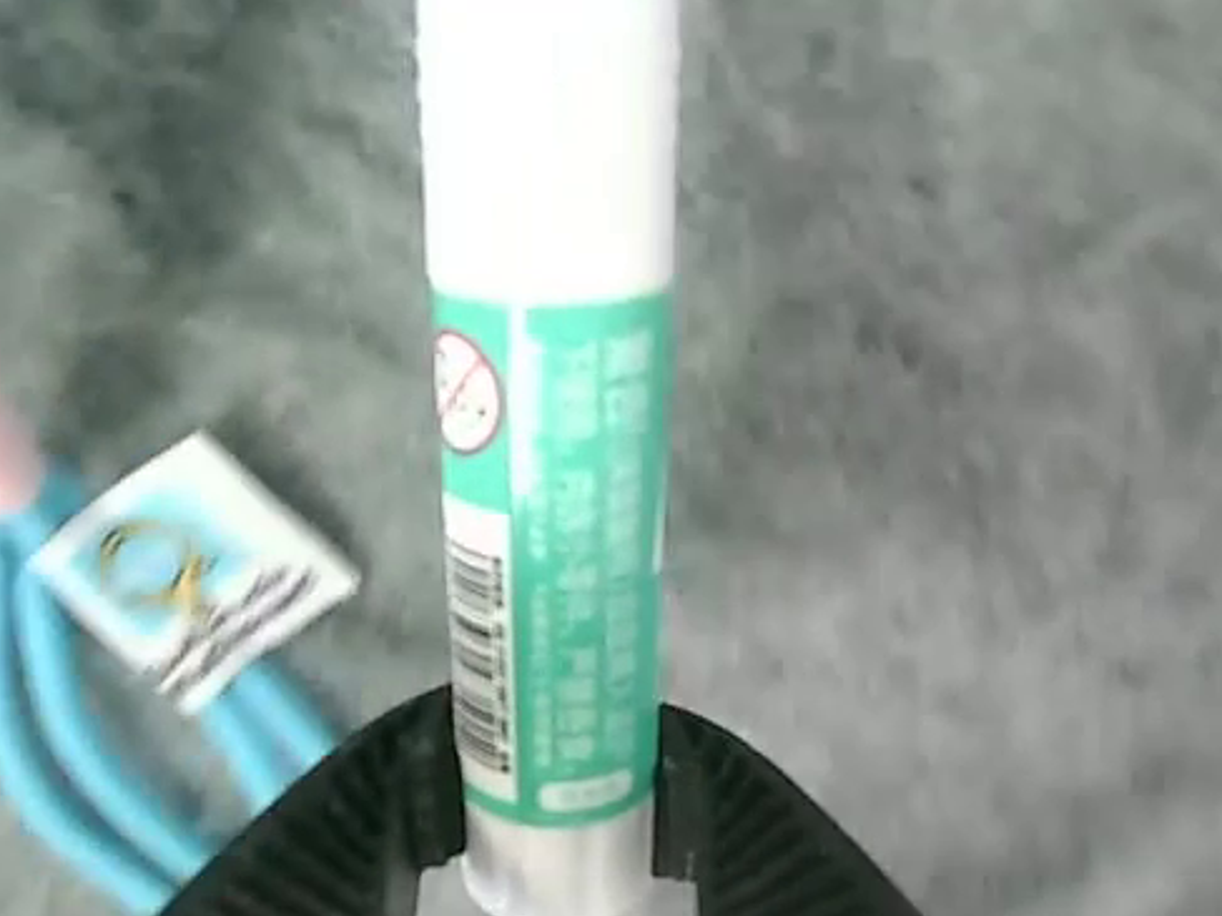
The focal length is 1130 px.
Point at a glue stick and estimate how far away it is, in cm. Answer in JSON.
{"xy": [548, 432], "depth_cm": 9.5}
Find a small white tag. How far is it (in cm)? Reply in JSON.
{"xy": [191, 601], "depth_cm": 14.9}
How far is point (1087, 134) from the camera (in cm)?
13.0
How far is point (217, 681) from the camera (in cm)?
15.5
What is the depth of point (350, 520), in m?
0.152
